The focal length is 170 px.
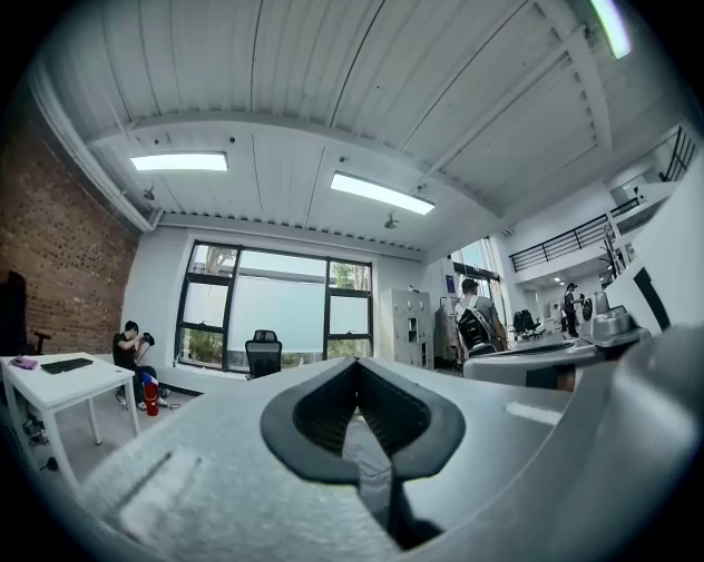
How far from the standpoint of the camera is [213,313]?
228.2 cm

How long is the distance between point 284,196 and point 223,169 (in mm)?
947

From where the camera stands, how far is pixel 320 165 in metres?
1.550

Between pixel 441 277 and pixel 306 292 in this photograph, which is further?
pixel 441 277

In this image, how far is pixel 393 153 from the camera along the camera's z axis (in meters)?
1.314

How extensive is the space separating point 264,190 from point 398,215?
1913mm

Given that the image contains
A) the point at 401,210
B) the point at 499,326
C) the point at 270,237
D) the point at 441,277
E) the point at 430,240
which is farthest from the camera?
the point at 441,277

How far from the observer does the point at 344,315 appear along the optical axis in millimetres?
3064

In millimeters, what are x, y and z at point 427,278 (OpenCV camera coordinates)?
(1702, -46, 3606)

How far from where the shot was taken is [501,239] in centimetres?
597.4

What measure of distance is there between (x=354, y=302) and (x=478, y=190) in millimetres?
2689

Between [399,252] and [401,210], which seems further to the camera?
[399,252]

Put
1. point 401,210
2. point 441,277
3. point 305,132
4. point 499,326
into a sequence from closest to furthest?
1. point 305,132
2. point 499,326
3. point 401,210
4. point 441,277

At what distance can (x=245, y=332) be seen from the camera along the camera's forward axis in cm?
241.6

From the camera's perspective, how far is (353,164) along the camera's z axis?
1.540 meters

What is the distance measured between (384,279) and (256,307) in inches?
92.94

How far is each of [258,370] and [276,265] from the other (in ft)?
5.795

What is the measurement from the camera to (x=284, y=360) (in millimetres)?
2538

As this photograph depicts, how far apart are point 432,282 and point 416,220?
1725mm

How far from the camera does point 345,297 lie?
10.347ft

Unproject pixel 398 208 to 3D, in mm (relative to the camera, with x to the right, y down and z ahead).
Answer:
(663, -1039, 2239)

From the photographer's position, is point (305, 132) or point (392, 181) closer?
point (305, 132)

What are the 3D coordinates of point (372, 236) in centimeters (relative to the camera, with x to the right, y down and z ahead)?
(38.6, -83.7, 306.1)
